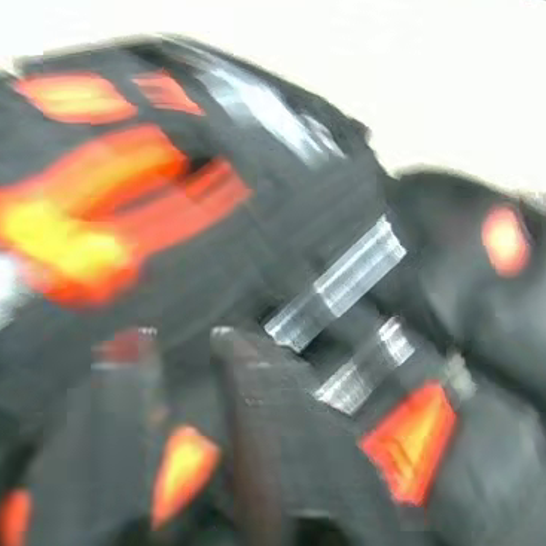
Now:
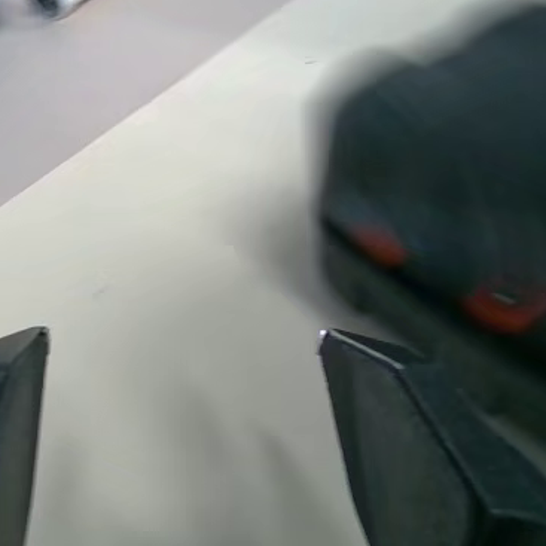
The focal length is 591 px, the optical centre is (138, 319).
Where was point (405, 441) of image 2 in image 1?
on the gripper
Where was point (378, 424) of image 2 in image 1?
on the gripper
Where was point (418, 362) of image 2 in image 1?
on the gripper
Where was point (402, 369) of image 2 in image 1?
on the gripper
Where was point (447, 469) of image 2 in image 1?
on the gripper
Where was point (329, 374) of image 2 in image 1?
on the gripper
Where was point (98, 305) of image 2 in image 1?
out of view
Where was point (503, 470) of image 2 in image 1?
on the gripper
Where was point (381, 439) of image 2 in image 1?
on the gripper
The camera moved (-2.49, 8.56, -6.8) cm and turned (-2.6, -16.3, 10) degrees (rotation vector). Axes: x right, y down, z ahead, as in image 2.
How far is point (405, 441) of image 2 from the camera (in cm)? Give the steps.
Match in image 1: it moves with the camera, so can't triangulate
Depth ≈ 7.3 cm
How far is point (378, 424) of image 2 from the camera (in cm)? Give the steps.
Match in image 1: it moves with the camera, so can't triangulate
Depth ≈ 8.1 cm
